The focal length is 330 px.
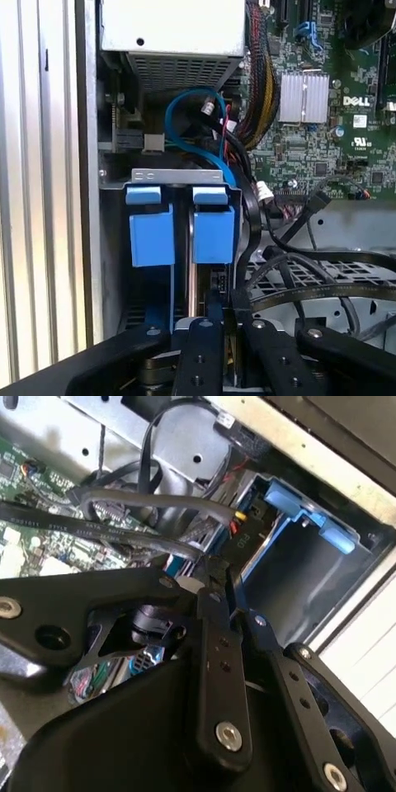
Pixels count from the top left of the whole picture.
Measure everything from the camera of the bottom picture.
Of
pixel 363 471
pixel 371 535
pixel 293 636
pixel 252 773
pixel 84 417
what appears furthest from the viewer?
pixel 84 417

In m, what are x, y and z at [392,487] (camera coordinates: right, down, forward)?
(0.078, -0.043, 0.128)

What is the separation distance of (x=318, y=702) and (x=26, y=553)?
0.297 metres

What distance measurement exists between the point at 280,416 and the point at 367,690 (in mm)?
346

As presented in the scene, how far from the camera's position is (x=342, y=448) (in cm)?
12.4

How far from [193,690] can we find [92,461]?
268mm

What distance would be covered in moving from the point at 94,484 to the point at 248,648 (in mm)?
217

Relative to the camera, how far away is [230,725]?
0.219ft

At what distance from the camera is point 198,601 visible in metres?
0.113

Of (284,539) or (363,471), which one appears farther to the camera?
(284,539)

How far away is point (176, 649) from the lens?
0.102 meters

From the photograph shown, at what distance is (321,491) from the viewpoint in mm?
139

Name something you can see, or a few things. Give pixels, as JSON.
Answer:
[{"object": "flat black disk wire", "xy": [108, 532]}]

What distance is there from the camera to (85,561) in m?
0.309

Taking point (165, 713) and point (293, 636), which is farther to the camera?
point (293, 636)

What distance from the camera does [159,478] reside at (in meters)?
0.250

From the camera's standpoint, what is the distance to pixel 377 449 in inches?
4.80

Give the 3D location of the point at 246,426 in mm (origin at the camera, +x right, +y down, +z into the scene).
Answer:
(19, -64, 123)
